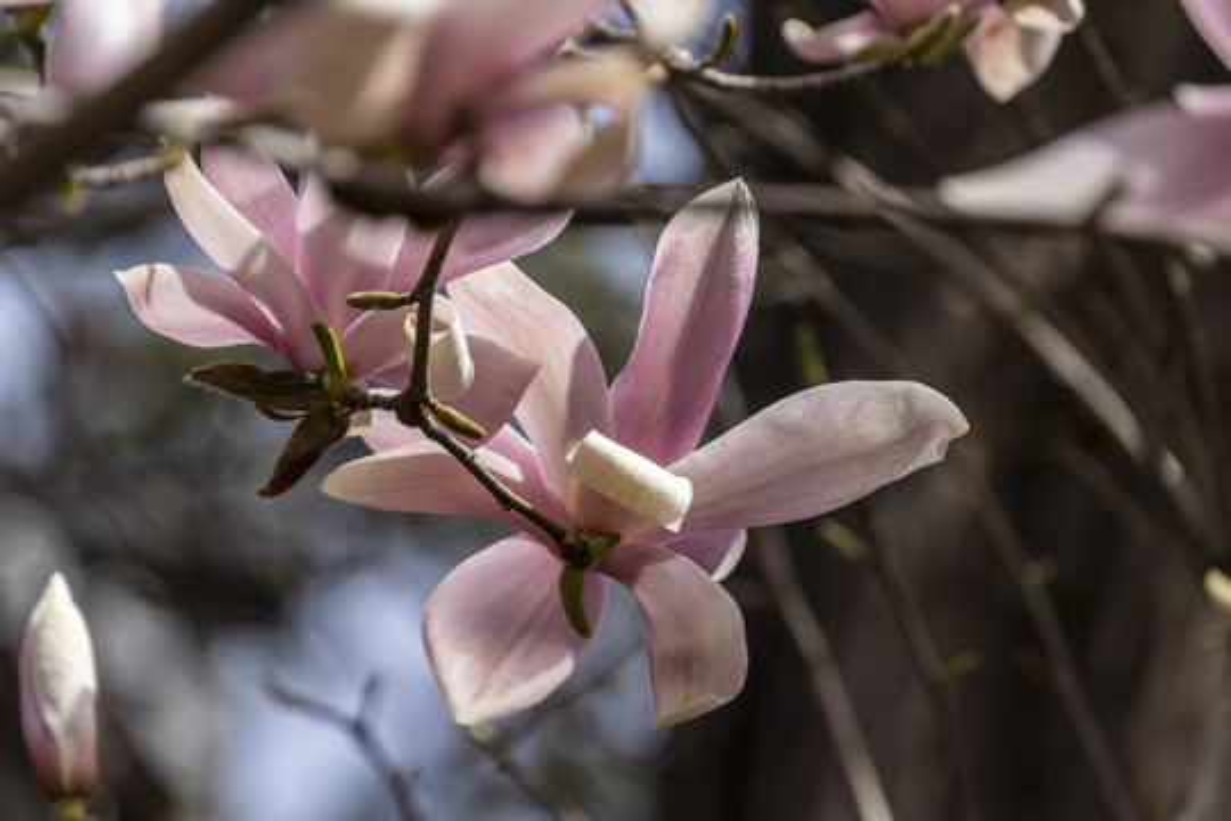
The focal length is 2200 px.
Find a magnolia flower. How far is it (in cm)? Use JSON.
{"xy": [637, 480], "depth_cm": 50.0}
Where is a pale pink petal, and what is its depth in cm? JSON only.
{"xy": [817, 452], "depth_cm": 51.1}
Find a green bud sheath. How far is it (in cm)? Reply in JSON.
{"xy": [331, 361], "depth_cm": 49.9}
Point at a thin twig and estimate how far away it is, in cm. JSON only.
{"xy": [425, 404], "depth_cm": 49.0}
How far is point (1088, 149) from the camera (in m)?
0.367
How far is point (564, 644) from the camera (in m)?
0.540
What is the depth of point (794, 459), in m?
0.513
